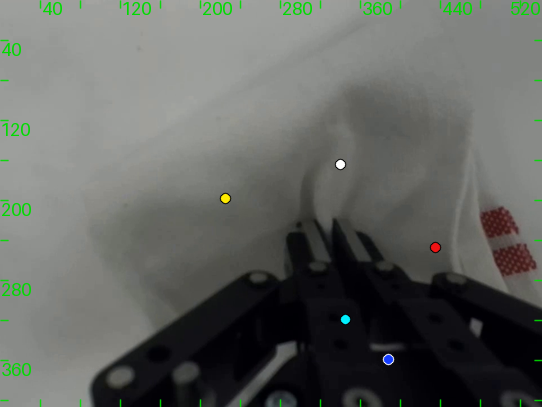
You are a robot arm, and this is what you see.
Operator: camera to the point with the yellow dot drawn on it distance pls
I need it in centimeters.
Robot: I'd say 17.1 cm.
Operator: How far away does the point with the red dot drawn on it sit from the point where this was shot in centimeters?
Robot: I'd say 17.0 cm.
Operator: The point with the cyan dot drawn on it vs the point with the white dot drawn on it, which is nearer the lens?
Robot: The point with the cyan dot drawn on it is closest.
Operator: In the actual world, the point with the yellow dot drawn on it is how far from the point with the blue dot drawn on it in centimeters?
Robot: They're about 9.7 cm apart.
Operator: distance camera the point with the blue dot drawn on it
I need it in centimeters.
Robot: Its depth is about 9.3 cm.
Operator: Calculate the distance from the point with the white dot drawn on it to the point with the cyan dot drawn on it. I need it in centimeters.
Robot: Straight line: 8.3 cm.
